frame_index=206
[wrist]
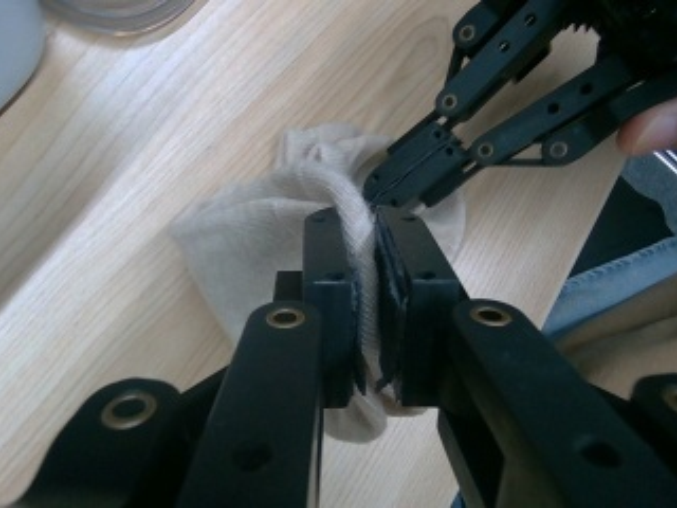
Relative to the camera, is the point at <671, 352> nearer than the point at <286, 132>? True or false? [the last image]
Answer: false
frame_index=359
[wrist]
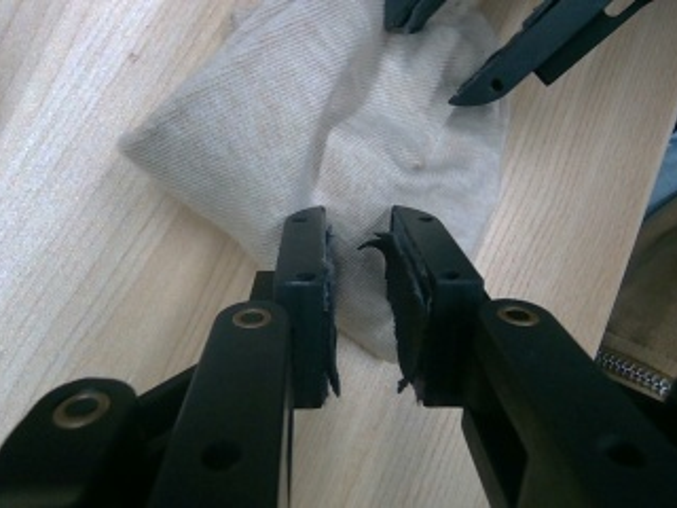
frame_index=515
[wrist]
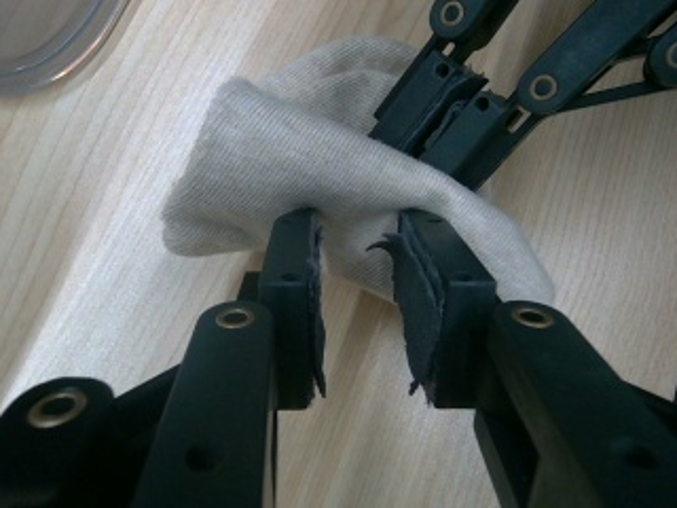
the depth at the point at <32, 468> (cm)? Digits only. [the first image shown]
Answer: 14.5
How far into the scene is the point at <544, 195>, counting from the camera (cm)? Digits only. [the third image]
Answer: 14.7
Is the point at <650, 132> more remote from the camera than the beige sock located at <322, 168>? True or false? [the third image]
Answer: true
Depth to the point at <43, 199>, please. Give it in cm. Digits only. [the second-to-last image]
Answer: 11.2
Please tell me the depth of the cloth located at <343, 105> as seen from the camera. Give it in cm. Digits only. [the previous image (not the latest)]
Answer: 10.6
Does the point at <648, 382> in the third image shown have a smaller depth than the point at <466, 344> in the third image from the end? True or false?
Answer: false
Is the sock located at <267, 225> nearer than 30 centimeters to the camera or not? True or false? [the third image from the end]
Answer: true
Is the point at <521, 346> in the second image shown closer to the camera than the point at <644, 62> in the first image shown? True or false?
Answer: true
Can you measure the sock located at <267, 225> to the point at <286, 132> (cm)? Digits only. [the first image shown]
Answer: 7.8
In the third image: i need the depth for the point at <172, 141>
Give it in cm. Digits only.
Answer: 14.6
